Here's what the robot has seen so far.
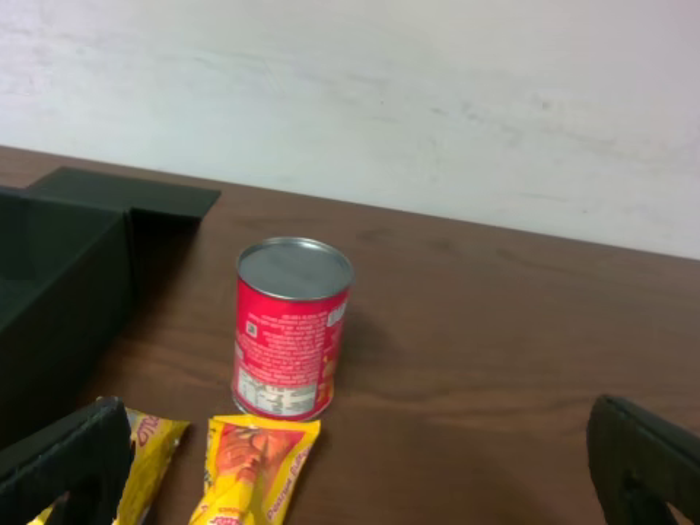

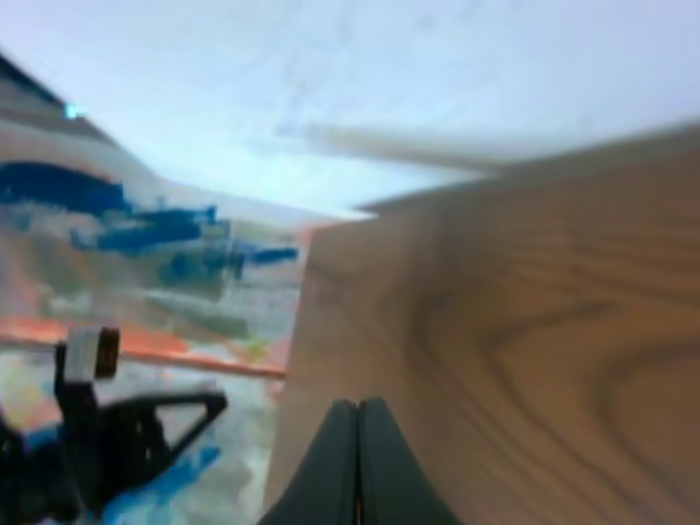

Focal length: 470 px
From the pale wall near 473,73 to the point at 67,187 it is 46.5 inches.
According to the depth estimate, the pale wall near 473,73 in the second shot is 8.4 inches from the camera.
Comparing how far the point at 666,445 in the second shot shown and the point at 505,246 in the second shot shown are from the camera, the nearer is the point at 666,445 in the second shot shown.
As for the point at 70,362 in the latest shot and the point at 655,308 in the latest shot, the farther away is the point at 70,362 in the latest shot.
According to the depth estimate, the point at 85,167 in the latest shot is 44.6 inches from the camera.
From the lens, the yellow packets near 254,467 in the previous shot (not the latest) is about 9.3 inches away.
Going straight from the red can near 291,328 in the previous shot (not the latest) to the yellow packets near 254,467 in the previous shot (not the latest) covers 2.9 inches.
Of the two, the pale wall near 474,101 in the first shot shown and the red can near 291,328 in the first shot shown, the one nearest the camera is the red can.
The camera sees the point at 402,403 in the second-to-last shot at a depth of 13.2 inches.
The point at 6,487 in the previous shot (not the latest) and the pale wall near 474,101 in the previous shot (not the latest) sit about 23.0 inches from each other.
